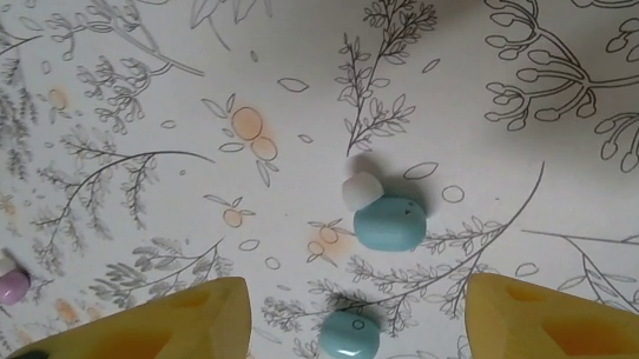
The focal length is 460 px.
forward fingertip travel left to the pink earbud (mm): 123
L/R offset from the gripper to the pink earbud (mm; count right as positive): -189
